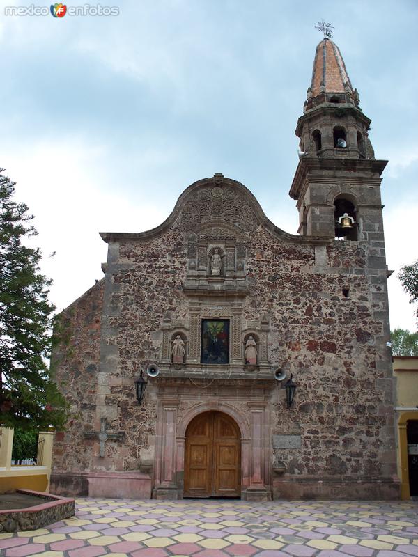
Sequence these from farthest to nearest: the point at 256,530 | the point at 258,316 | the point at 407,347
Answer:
the point at 407,347 > the point at 258,316 > the point at 256,530

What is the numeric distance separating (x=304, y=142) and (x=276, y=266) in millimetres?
4699

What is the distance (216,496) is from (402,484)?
4.63 metres

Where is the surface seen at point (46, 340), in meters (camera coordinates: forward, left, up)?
(8.73, 2.93, -1.12)

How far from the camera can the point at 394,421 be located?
1239 cm

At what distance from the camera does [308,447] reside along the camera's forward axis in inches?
477

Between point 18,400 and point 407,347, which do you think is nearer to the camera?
point 18,400

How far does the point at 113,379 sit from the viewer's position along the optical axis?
12523 mm

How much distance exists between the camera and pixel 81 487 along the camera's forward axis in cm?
1182

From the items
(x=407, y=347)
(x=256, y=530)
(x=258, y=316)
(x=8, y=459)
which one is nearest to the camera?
(x=256, y=530)

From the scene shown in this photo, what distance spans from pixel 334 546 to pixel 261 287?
735 cm

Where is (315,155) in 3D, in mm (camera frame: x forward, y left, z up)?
(14992, -3282, 3798)

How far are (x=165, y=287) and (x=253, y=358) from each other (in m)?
3.07

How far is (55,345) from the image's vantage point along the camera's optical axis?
907 centimetres

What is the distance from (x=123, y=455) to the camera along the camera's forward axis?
12.0m

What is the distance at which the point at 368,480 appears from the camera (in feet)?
39.2

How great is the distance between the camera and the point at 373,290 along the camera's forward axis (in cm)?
1341

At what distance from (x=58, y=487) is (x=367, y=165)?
1218 centimetres

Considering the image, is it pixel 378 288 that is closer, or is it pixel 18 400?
pixel 18 400

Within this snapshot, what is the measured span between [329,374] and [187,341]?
12.6ft

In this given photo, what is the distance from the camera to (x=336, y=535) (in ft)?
24.8

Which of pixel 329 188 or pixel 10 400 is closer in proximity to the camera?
pixel 10 400

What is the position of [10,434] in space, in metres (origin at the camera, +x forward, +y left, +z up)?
(10.88, 4.44, -3.49)
